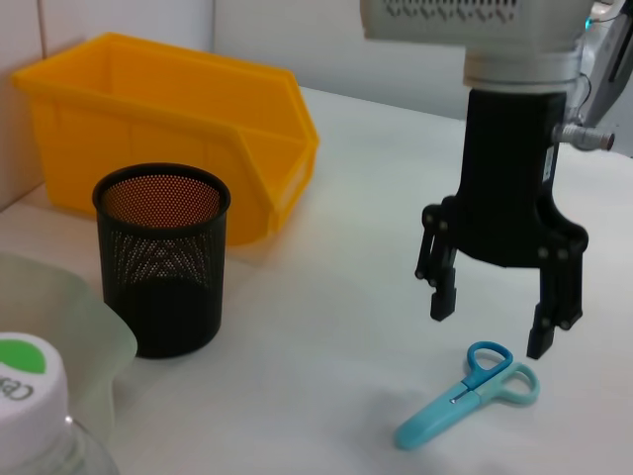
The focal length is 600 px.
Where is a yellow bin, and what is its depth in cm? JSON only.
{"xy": [169, 119], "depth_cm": 44.4}
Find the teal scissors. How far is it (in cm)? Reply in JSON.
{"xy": [465, 397], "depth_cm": 39.4}
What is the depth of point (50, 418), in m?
0.151
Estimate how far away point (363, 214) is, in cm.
58.7
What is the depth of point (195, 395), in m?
0.378
